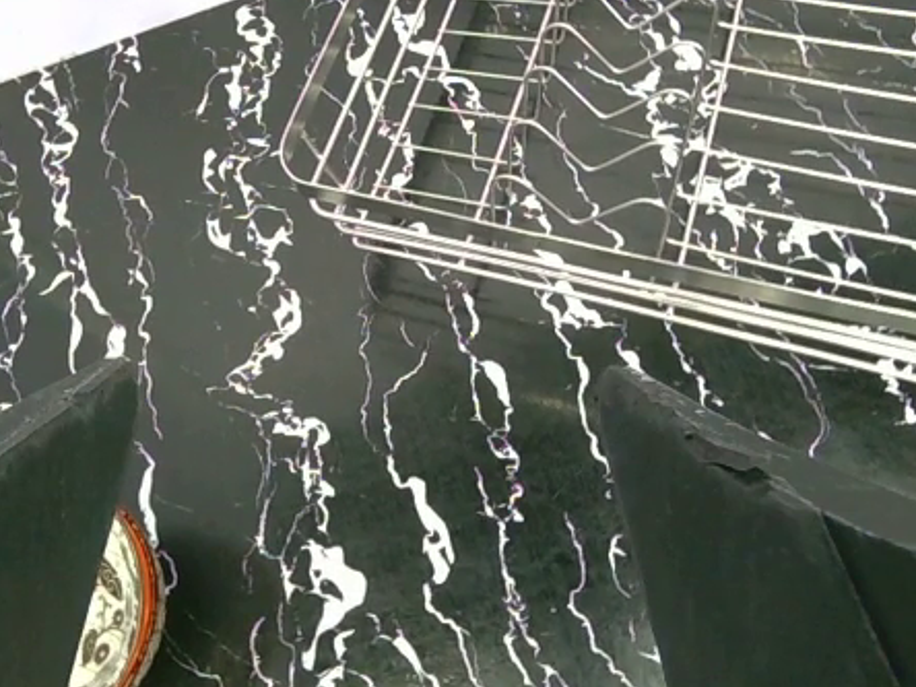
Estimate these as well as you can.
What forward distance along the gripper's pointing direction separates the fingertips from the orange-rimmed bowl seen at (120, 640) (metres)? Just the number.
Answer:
0.020
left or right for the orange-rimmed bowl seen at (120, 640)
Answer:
left
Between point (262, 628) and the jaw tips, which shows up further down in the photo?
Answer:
point (262, 628)
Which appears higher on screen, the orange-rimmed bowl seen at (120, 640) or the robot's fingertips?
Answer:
the robot's fingertips
